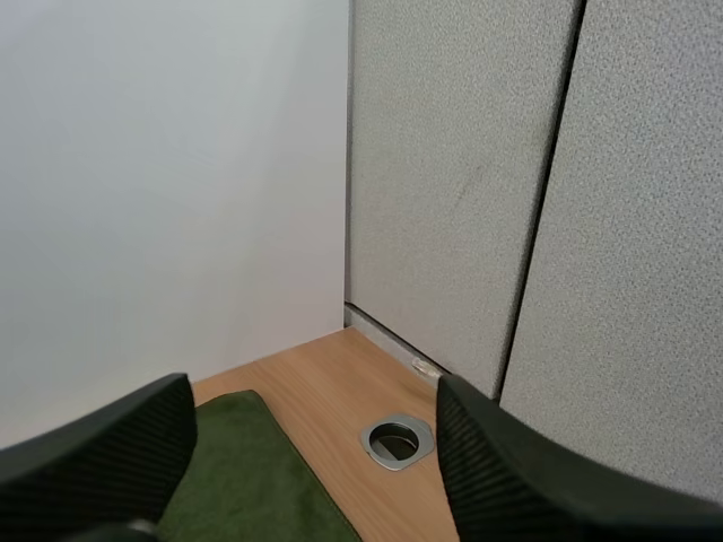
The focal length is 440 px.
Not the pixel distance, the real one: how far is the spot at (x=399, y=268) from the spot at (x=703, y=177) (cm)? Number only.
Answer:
34.5
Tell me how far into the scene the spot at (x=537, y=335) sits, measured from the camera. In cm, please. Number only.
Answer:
46.9
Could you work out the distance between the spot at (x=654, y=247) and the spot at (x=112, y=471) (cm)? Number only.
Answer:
40.3
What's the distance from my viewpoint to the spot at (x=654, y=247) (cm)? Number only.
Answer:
35.9
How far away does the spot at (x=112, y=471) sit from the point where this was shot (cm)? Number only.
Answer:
8.1
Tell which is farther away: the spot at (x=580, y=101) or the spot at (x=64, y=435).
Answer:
spot at (x=580, y=101)
